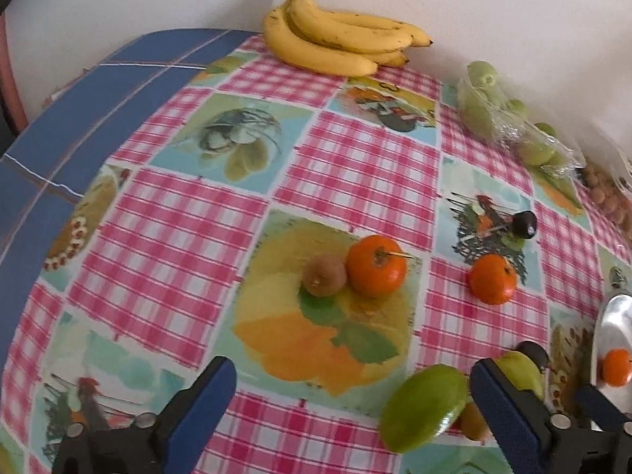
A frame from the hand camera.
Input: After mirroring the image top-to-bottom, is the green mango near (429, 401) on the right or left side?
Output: Right.
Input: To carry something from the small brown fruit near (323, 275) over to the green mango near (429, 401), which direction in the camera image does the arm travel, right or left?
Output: Right.
